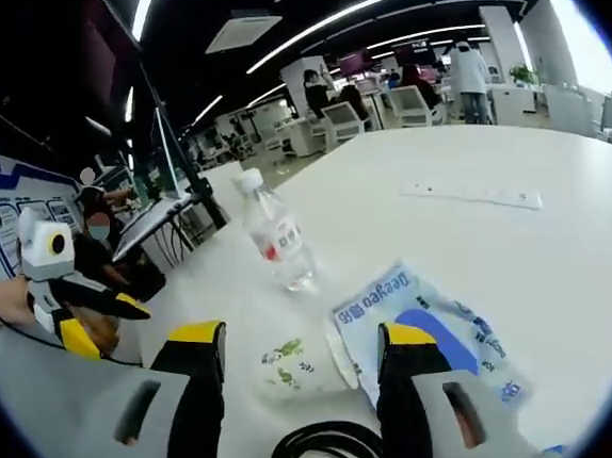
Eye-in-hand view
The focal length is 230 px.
Someone told to hand over the right one of the white power strip and the bottle at (x=271, y=227), as seen in this photo, gives the white power strip. Was that wrong?
no
In which direction, right or left, would the white power strip travel across the frame if it were taken away from the middle?
right
